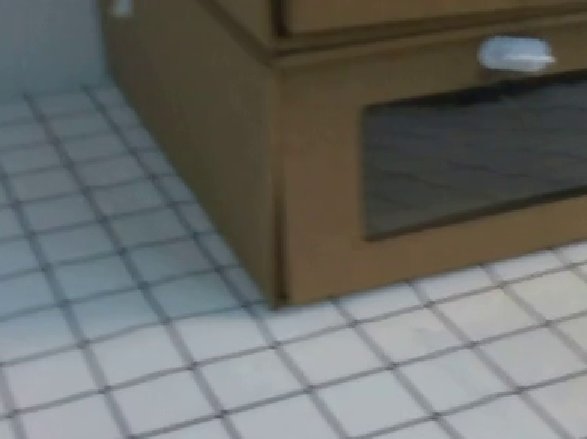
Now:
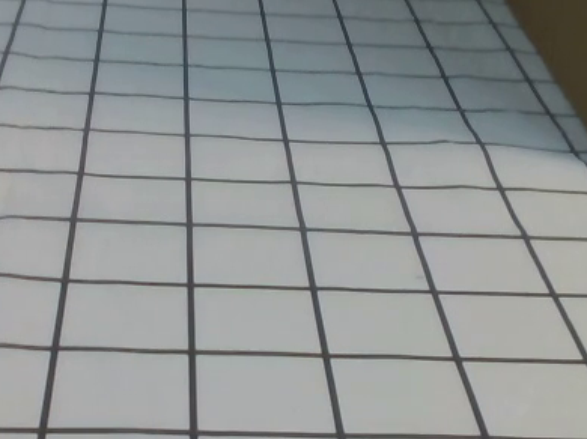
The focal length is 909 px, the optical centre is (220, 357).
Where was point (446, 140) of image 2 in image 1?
[136, 325]
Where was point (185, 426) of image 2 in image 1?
out of view
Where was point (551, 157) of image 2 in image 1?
[227, 317]
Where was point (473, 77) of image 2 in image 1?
[147, 244]
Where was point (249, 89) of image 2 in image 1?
out of view
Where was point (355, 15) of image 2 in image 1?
[31, 198]
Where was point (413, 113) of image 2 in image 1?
[104, 301]
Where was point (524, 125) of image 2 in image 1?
[200, 287]
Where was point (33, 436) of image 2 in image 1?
out of view
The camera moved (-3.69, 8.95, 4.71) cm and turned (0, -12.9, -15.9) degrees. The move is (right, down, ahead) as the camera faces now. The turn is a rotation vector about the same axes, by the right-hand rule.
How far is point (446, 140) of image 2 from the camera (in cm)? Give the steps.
Match in image 1: (136, 325)
Lens distortion: small
Corrected for the turn = (136, 325) rotated by (0, 12.9, 15.9) degrees = (351, 331)
Disparity in y = 331 − 140 = 191 px
Pixels from centre = 331 − 357 = -26 px
Depth = (focal length × move down − pixels from centre × move ahead) / disparity = (909 × 8.95 − (-26) × 4.71) / 191 = (8135.55 − (-122.46)) / 191 = 8258.01 / 191 = 43.2 cm
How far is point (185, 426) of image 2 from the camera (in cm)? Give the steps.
Match in image 1: out of view, so can't triangulate
Depth ≈ 28.7 cm
